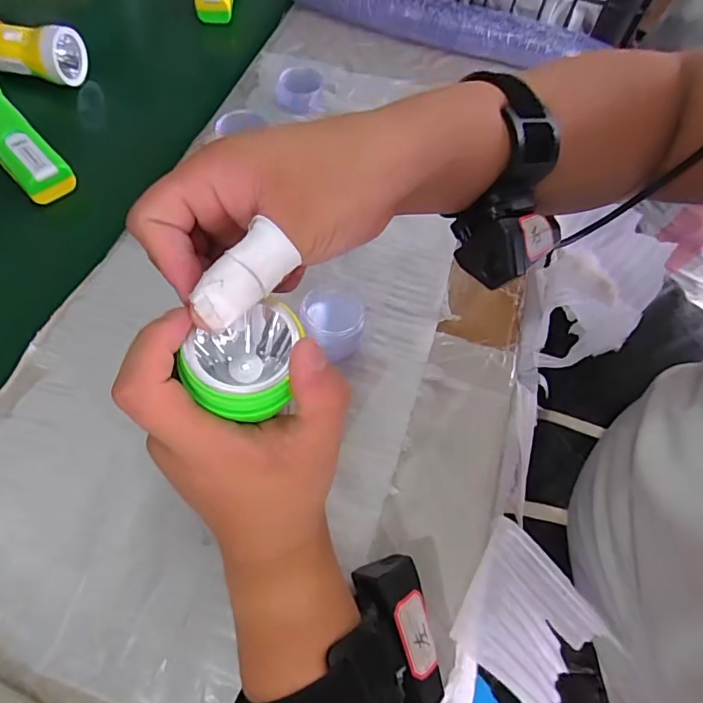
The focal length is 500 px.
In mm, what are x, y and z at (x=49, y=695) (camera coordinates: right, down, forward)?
(-158, 179, 259)

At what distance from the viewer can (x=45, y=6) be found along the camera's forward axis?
2.359ft

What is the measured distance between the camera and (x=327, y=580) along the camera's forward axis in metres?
0.223

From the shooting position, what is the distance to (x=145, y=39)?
0.733 meters

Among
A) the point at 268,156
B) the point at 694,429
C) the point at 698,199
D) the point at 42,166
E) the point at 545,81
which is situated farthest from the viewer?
the point at 42,166

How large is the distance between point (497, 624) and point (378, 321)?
21.9cm

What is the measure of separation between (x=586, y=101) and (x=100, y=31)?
0.821 m

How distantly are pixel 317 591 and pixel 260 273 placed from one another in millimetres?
140

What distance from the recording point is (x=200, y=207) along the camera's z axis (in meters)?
0.192

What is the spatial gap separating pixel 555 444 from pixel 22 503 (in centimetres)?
42.8

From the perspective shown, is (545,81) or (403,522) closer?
(545,81)

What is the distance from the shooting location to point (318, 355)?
19.1cm

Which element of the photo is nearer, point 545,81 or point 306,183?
point 306,183

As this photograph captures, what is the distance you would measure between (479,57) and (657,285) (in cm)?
34.3

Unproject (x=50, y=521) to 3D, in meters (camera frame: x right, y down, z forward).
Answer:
(-0.182, 0.103, 0.299)

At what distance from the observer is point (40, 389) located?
0.338 meters

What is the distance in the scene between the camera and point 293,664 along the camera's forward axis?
20.8 cm

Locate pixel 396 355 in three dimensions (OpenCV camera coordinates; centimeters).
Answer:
(3.4, 0.3, 38.4)

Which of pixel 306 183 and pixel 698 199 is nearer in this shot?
pixel 306 183

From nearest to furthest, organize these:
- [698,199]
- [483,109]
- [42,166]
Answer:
[483,109] < [698,199] < [42,166]

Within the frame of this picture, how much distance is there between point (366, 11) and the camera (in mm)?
574

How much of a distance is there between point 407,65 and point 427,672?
58.4cm

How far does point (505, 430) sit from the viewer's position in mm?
367
